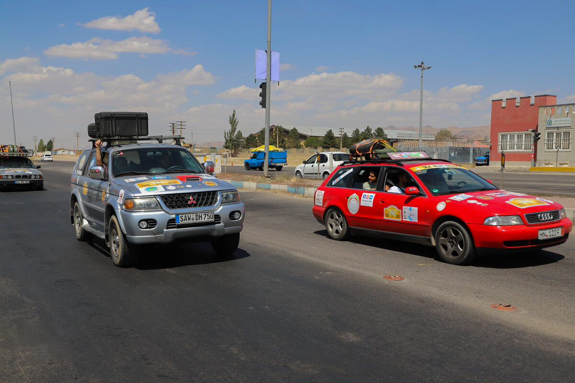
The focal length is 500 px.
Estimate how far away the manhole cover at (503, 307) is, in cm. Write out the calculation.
Endpoints: (490, 306), (517, 308)
Real span ≈ 26.9 cm
Span in the image = √((517 - 490)² + (308 - 306)²) = 27 px
Distance = focal length · real span / span in the image = 500 · 26.9 / 27 = 498.1 cm
